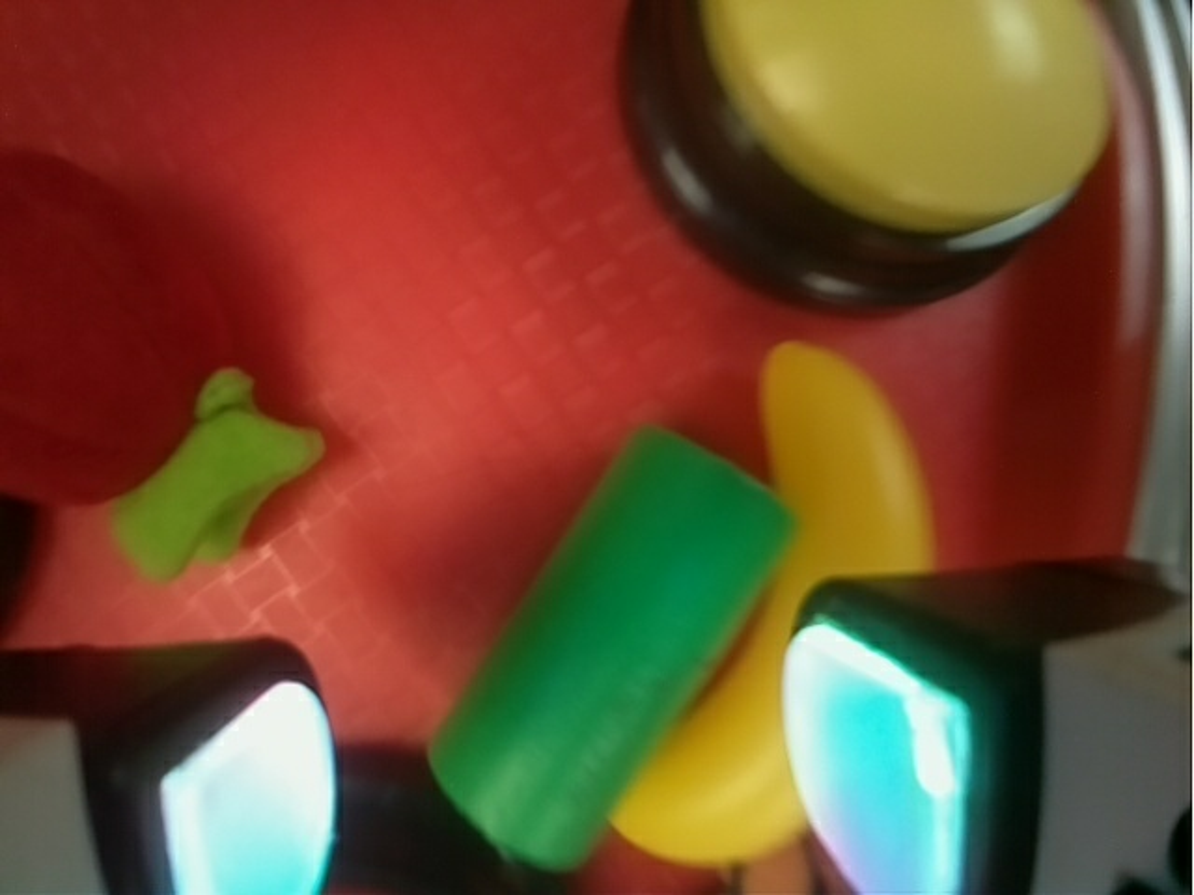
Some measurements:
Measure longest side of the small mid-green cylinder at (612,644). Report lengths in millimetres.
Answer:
62mm
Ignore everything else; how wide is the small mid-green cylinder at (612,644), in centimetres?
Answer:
2.9cm
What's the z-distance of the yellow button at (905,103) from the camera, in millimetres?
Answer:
82mm
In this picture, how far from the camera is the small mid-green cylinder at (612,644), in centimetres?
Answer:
8.6cm
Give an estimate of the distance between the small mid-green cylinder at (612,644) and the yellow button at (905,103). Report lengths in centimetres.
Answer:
8.6cm
